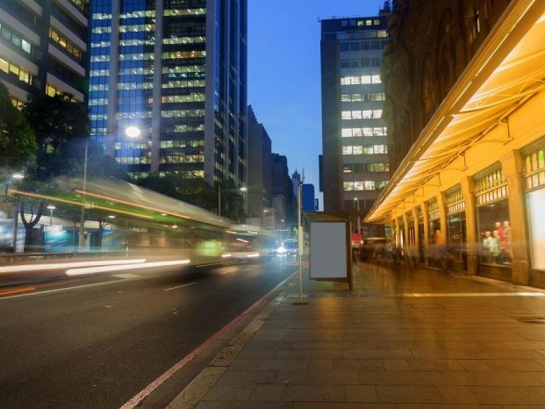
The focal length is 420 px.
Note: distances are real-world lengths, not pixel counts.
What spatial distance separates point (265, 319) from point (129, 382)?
12.5 feet

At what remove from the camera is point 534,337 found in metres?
6.30

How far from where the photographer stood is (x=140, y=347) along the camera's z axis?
6.95m

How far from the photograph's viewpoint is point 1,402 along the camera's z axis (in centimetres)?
453

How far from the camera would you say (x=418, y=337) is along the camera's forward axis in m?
6.61

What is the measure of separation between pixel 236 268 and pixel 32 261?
13656 millimetres

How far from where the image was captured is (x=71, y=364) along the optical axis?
597 centimetres

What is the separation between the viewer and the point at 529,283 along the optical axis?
1330 centimetres

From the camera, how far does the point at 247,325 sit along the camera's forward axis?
27.0 ft

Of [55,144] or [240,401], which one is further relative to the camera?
[55,144]

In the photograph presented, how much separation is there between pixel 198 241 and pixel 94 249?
7.00 m

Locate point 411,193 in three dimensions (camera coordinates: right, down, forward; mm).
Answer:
(10067, -791, 29799)

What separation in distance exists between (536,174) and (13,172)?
2383 cm

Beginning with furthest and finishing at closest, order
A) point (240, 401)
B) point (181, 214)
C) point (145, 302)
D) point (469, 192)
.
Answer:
point (181, 214) > point (469, 192) > point (145, 302) > point (240, 401)

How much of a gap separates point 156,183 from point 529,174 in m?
52.0

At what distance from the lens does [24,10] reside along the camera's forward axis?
1699 inches

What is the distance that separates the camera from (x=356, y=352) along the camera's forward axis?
582 centimetres

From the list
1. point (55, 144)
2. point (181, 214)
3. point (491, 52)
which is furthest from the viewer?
point (55, 144)

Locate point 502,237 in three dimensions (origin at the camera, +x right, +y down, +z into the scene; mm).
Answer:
(8965, 1286, 15779)

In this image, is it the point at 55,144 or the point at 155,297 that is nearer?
the point at 155,297

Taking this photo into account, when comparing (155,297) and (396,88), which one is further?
(396,88)

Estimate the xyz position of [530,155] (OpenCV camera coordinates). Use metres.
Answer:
(8.51, -1.61, 13.29)

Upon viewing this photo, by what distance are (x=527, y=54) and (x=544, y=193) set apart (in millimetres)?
5817
